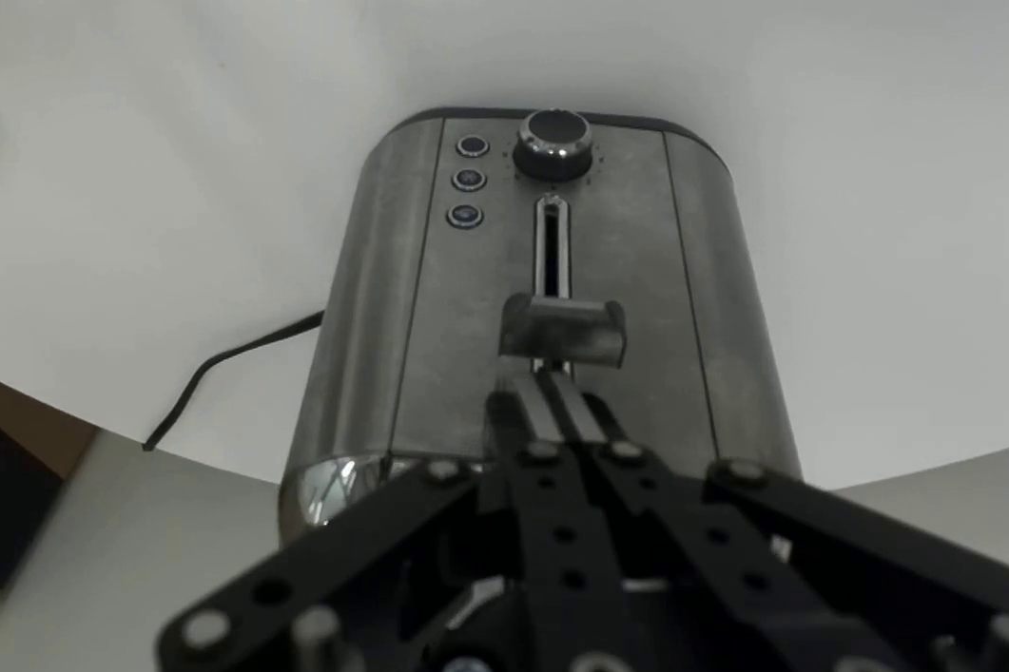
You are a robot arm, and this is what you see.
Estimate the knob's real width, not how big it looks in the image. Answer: Just about 2.6 cm.
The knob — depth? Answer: Somewhere near 24.1 cm.
